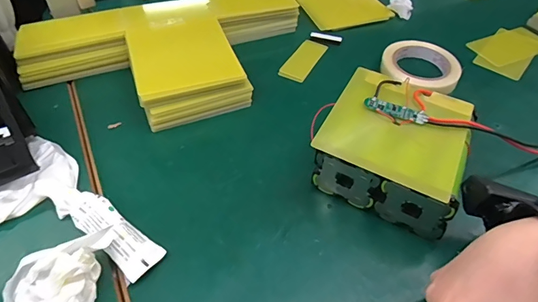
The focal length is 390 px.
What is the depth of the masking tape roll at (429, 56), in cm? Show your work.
Endpoints: (383, 51), (460, 77)
True size ≈ 12.3 cm
Size in the image = √((460 - 383)² + (77 - 51)²) = 81 px
Depth = focal length × true size / size in the image = 390 × 12.3 / 81 = 59.2 cm
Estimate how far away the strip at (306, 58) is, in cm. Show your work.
Endpoints: (316, 41), (288, 79)
True size ≈ 7.4 cm
Size in the image = √((316 - 288)² + (79 - 41)²) = 47 px
Depth = focal length × true size / size in the image = 390 × 7.4 / 47 = 61.4 cm
